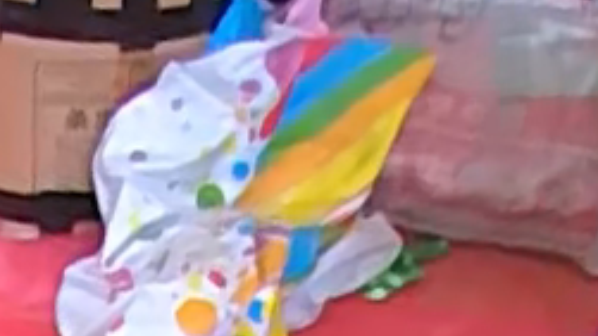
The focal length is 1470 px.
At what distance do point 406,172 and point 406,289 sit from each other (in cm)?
19.3

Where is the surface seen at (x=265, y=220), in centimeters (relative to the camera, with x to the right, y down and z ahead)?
(-4.0, 6.3, 176.1)

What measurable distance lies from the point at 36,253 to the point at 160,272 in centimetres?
24.9

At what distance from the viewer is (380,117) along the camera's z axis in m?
1.860

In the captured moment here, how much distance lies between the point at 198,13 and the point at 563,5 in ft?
1.635

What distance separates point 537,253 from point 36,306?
62.1 centimetres

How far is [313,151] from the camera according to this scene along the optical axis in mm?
1948

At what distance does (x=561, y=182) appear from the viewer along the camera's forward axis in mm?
1785

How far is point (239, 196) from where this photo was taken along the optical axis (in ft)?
5.953

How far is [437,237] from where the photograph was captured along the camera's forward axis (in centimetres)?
189.7

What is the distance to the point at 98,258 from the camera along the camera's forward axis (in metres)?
1.725

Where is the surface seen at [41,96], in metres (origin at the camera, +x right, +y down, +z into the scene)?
(-0.327, -0.091, 1.866)

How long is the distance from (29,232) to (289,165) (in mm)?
358

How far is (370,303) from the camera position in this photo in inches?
67.28

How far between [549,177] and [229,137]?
1.298 feet

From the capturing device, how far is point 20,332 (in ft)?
5.256

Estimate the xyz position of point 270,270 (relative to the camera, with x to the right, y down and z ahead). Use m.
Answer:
(-0.029, 0.104, 1.483)

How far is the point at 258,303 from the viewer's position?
57.67 inches
